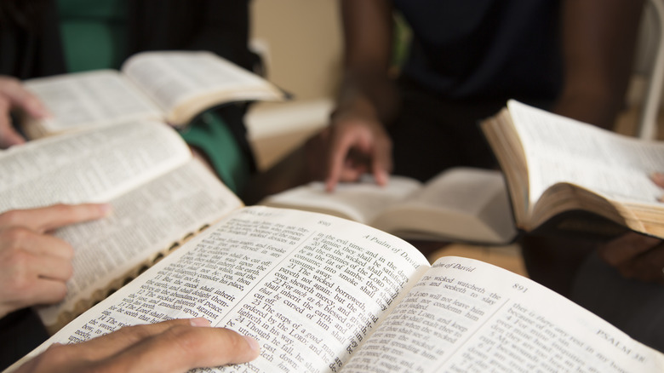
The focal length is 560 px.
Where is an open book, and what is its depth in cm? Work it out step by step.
Pixel: (146, 92)
Edge pixels: (26, 120), (279, 89)
Apparent size = sqrt((279 - 26)^2 + (120 - 89)^2) = 255 px
True size ≈ 26.0 cm
Distance from the camera = focal length * true size / apparent size = 560 * 26.0 / 255 = 57.1 cm
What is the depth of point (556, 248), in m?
0.486
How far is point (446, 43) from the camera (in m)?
0.692
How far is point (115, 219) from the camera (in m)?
0.416
